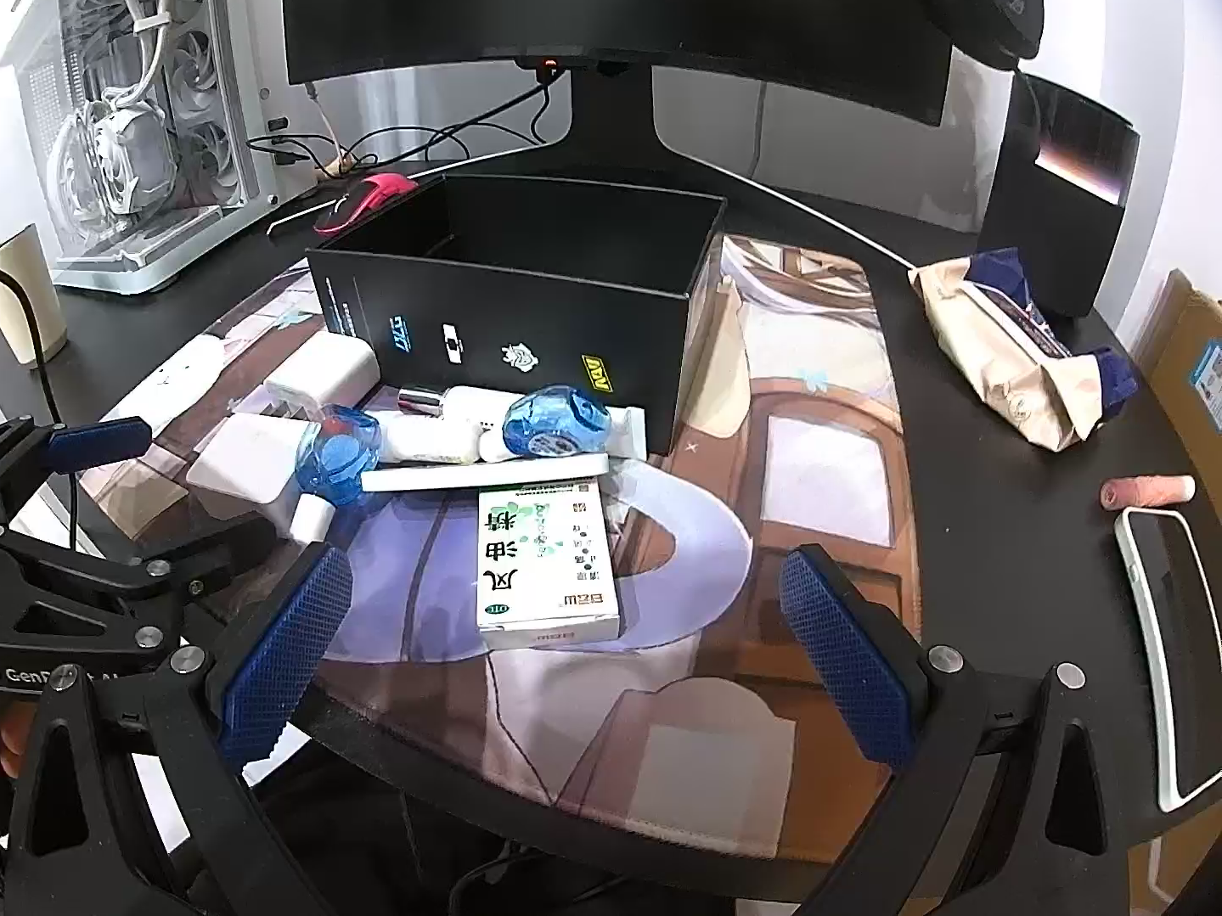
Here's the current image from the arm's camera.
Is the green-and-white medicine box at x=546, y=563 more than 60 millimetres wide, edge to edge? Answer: no
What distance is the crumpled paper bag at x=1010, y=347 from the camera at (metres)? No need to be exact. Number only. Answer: 0.22
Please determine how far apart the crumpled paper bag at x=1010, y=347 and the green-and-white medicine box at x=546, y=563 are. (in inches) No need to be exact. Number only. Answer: 11
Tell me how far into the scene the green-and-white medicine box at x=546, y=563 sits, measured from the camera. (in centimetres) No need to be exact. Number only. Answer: 15
